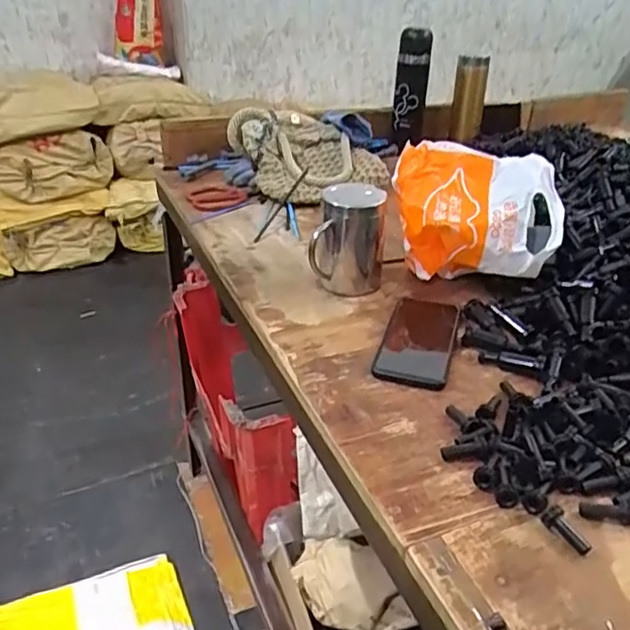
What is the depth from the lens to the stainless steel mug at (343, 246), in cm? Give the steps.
Edges: (350, 183), (342, 296)
Physical size parallel to the image plane ≈ 13.8 cm
Size in the image = sqrt((350 - 342)^2 + (296 - 183)^2) = 113 px
Focal length ≈ 620 px
Depth = focal length * physical size / size in the image = 620 * 13.8 / 113 = 75.7 cm
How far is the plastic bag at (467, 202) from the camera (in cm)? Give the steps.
Edges: (398, 210), (564, 210)
Physical size parallel to the image plane ≈ 20.5 cm
Size in the image = 564 - 398 = 166 px
Depth = focal length * physical size / size in the image = 620 * 20.5 / 166 = 76.6 cm
